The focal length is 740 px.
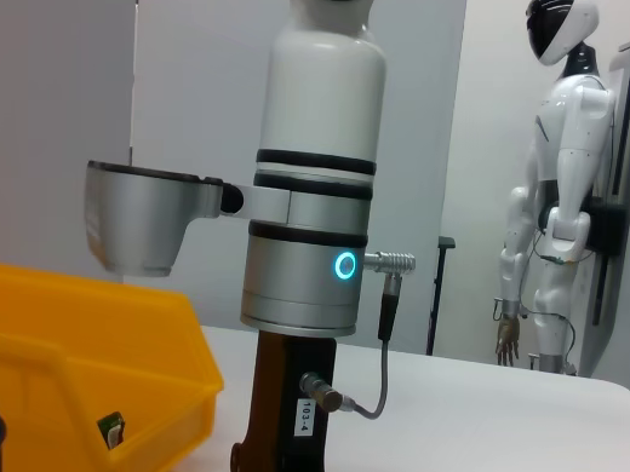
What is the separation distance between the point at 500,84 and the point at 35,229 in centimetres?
201.7

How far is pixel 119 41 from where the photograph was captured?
83.8 cm

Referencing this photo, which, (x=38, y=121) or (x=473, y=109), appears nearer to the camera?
(x=38, y=121)

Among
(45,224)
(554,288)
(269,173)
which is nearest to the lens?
(269,173)

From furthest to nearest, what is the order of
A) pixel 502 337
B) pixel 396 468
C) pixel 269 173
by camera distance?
pixel 502 337 → pixel 396 468 → pixel 269 173

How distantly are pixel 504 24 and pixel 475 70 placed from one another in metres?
0.171

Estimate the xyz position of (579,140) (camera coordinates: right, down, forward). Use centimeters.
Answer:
(65.1, -23.4, 181.6)

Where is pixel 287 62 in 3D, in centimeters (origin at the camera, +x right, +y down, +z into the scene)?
(-1.3, -8.5, 36.0)

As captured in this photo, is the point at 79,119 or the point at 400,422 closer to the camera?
the point at 400,422

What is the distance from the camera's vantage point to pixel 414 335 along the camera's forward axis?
96.3 cm

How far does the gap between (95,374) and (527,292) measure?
1945 millimetres

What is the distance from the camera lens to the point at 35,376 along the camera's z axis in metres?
0.411

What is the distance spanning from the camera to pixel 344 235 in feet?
1.166

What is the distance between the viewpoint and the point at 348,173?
13.98 inches

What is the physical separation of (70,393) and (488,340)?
2319mm

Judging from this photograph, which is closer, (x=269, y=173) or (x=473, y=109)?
(x=269, y=173)

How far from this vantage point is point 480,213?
251.9 centimetres

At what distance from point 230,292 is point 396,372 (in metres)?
0.264

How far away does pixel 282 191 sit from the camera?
35.2 cm

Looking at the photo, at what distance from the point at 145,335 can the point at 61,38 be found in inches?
13.61

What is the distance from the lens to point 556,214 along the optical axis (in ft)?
6.048

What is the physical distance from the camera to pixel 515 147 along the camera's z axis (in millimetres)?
2469

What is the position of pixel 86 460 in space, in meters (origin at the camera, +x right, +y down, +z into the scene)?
(-0.124, 0.123, 0.409)
